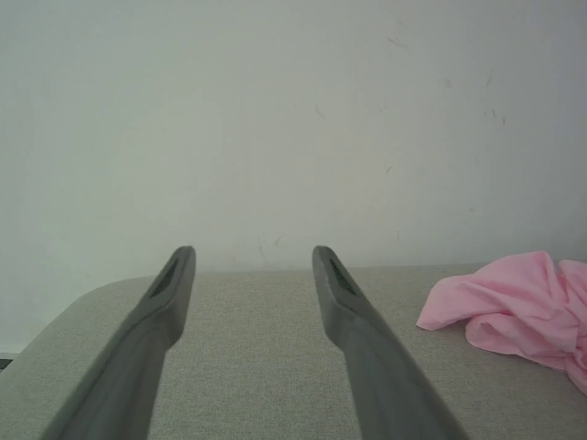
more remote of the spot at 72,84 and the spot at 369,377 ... The spot at 72,84
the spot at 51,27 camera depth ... 17.0 in
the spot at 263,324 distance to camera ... 13.8 in
